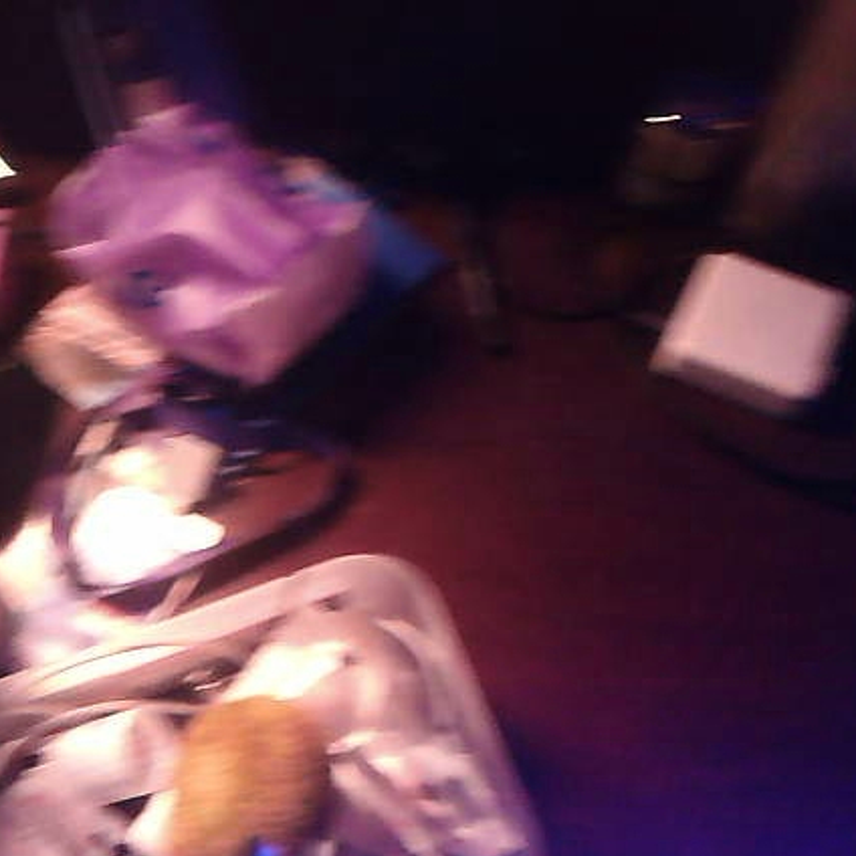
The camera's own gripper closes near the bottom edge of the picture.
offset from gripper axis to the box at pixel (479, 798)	right by 4.1 centimeters, down by 17.0 centimeters
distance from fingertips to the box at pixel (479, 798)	23.8 centimeters
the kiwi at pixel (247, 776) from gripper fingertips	21.1 centimeters
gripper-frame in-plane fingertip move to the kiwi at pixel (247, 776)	left by 3.6 centimeters, down by 14.5 centimeters
